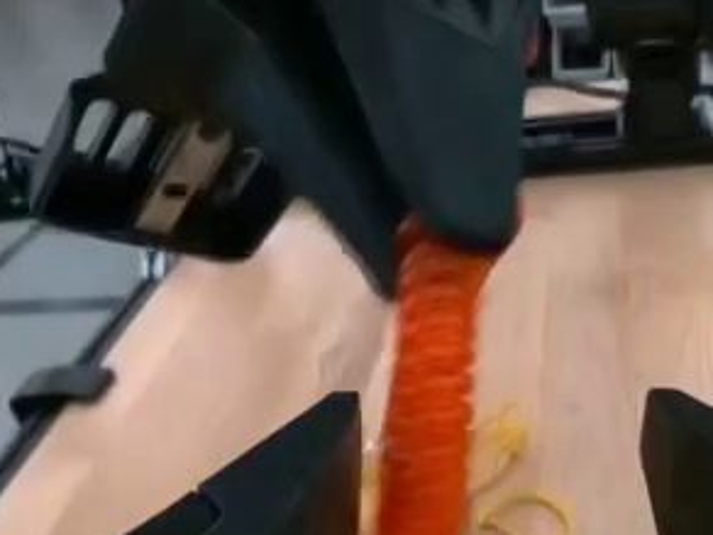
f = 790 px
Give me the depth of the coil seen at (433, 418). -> About 0.101 m.
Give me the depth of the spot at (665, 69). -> About 0.539 m.
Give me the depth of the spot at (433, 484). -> About 0.101 m.
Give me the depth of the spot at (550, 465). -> About 0.352 m.
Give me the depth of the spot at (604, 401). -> About 0.377 m.
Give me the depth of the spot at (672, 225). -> About 0.492 m.
